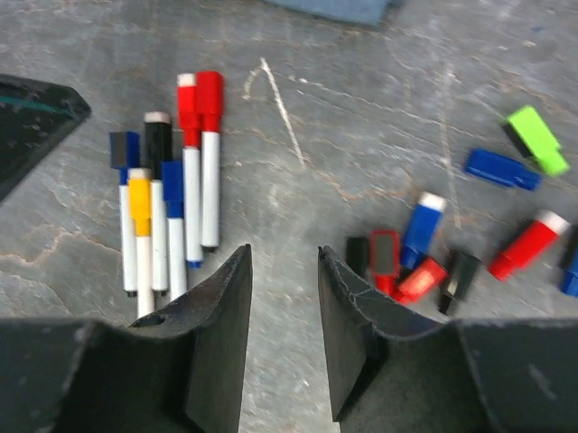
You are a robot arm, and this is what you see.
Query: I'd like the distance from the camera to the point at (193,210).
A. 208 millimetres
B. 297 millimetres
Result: A. 208 millimetres
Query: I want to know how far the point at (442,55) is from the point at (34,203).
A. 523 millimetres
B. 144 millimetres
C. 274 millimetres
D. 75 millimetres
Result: C. 274 millimetres
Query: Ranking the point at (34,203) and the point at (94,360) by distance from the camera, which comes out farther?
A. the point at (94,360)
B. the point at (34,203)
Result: B. the point at (34,203)
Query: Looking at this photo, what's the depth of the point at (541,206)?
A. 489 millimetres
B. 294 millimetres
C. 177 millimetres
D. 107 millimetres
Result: C. 177 millimetres
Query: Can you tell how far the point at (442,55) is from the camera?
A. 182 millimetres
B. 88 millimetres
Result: A. 182 millimetres
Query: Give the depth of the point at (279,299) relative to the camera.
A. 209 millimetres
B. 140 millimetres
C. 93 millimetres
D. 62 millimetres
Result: A. 209 millimetres
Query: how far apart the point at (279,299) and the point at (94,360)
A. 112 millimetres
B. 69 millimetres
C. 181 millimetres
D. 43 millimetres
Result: C. 181 millimetres
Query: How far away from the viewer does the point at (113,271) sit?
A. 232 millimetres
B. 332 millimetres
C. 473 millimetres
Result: A. 232 millimetres
